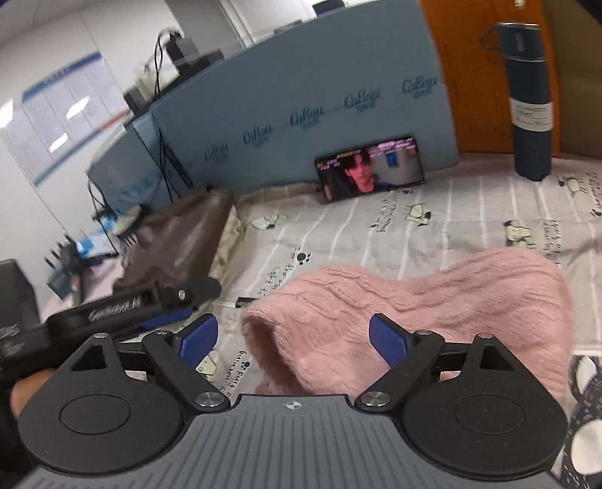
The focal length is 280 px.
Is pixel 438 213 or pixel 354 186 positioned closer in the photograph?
pixel 438 213

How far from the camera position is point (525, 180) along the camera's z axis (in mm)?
287

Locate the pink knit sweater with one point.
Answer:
[432, 301]

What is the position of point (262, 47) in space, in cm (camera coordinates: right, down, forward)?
(-4.1, -28.5, 31.9)

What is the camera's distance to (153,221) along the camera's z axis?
52.5 centimetres

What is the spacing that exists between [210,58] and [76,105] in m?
2.265

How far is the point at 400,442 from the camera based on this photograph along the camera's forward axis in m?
0.042

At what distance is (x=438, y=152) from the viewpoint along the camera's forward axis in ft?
1.226

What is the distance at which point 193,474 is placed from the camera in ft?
0.113

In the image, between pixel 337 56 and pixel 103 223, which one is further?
pixel 103 223

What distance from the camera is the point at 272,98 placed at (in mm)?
375

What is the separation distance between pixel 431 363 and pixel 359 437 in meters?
0.035

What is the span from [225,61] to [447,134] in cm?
34.9

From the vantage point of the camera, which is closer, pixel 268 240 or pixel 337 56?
pixel 337 56

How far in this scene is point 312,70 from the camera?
33.4 centimetres

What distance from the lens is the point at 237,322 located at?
0.327 meters

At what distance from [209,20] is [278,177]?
3.908 metres

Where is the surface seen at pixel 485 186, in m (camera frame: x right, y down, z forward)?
(0.272, -0.089, 0.317)
